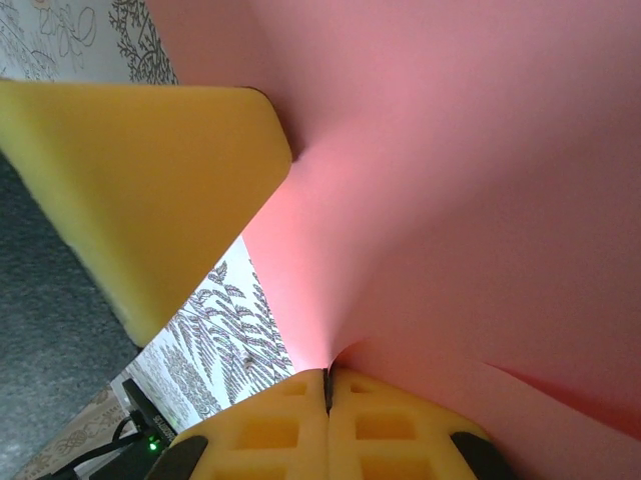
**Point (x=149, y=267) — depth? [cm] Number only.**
4.9

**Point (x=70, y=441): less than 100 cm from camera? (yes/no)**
yes

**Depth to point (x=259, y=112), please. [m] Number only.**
0.065

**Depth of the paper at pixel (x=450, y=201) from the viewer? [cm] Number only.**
5.3

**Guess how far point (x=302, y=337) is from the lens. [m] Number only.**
0.099

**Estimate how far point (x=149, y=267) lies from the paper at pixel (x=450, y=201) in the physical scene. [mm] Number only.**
40

